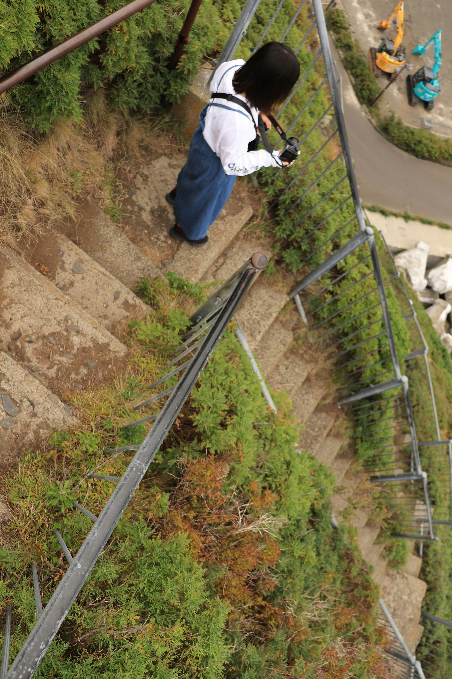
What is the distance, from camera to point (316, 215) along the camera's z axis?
4.34 meters

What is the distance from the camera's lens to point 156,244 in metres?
3.72

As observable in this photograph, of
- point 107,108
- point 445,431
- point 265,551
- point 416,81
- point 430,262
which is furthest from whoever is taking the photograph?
point 416,81

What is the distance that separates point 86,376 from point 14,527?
90cm

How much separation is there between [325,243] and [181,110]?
183 cm

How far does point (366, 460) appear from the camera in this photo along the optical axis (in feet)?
18.0

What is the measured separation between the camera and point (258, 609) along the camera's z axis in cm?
293

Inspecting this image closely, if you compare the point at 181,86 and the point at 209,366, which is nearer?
the point at 209,366

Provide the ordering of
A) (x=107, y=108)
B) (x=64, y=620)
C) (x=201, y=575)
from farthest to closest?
1. (x=107, y=108)
2. (x=201, y=575)
3. (x=64, y=620)

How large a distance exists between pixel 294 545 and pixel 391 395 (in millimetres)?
2310

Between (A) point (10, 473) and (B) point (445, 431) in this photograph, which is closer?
(A) point (10, 473)

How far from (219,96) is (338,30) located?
1704cm

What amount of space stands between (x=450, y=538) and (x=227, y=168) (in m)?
6.77

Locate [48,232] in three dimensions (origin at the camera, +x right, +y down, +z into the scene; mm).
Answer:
(-1215, -733, 2951)

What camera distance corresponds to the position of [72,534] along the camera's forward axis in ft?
7.11

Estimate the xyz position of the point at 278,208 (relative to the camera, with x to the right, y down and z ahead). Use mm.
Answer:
(532, -1337, 4395)

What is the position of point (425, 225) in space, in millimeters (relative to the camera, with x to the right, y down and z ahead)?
(6374, -3614, 13727)

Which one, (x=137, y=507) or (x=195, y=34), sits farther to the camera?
(x=195, y=34)

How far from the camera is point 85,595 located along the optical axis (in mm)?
2080

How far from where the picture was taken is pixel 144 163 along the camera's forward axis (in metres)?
3.86

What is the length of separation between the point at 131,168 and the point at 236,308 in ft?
7.84

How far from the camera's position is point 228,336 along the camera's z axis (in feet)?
10.7

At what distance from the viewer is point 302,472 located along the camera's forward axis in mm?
3521
